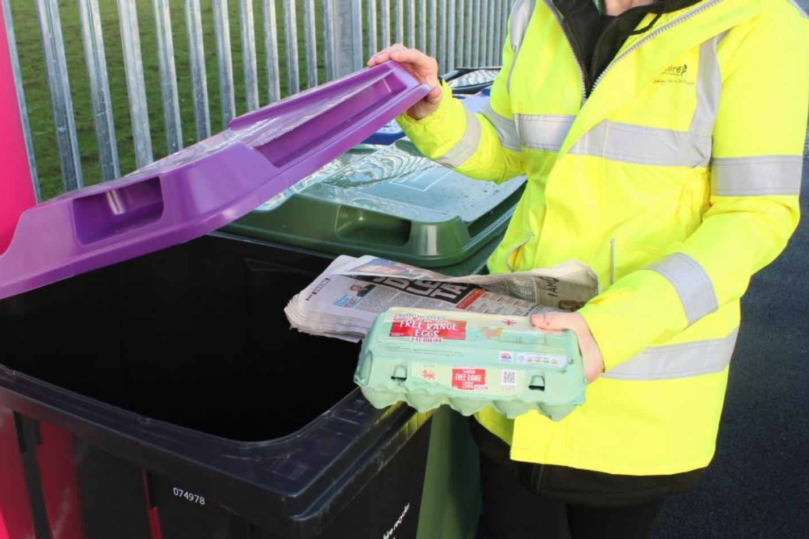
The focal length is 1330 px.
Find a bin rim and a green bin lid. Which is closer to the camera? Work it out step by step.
Bin rim: pixel (200, 447), depth ≈ 143.1 cm
Green bin lid: pixel (386, 208), depth ≈ 199.1 cm
Depths: 143.1 < 199.1
Closer: bin rim
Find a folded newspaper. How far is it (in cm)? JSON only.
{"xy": [429, 290], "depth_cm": 171.4}
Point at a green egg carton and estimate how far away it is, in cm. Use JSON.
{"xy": [469, 364], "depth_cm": 139.1}
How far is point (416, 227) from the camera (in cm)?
193.6
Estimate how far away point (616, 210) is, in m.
1.553
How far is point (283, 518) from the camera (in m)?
1.372
